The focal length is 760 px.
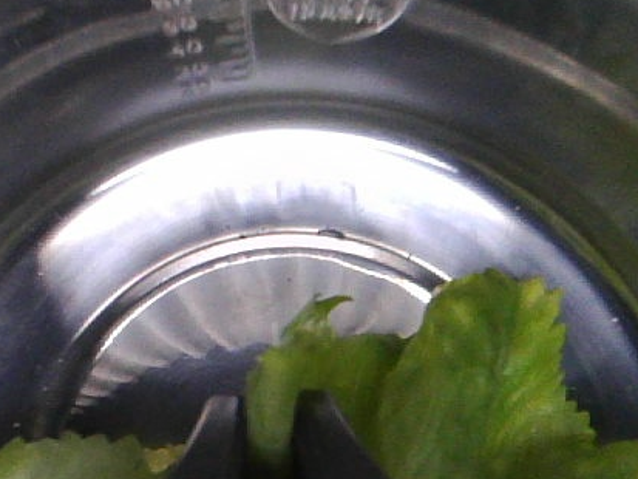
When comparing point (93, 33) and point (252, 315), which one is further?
point (252, 315)

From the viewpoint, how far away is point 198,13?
0.144m

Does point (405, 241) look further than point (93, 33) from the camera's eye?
Yes

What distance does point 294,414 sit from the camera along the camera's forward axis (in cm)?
10.8

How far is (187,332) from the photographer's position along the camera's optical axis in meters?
0.173

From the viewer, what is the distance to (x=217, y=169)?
179 millimetres

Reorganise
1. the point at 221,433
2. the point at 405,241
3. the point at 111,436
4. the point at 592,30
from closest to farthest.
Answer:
1. the point at 221,433
2. the point at 592,30
3. the point at 111,436
4. the point at 405,241

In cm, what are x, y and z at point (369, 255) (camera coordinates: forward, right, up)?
(18.7, 1.2, -0.4)

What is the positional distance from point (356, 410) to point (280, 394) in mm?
22

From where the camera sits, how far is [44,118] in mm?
165

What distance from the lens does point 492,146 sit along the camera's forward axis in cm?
17.6

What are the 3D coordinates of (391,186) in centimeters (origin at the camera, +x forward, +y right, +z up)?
(18.1, 1.7, 1.2)

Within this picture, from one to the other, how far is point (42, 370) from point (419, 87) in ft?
0.345

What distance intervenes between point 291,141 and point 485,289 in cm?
6.3

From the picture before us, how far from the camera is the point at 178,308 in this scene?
0.575 feet

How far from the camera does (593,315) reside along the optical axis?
0.168 metres

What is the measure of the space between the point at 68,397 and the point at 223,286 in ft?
0.141

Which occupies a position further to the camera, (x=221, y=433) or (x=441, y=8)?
(x=441, y=8)

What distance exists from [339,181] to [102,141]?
57 millimetres

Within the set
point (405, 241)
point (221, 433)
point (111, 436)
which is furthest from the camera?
point (405, 241)

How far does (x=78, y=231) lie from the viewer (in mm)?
175

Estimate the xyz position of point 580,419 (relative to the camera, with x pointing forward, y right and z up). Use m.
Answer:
(0.139, 0.046, -0.032)

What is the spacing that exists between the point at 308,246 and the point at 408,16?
0.197 feet
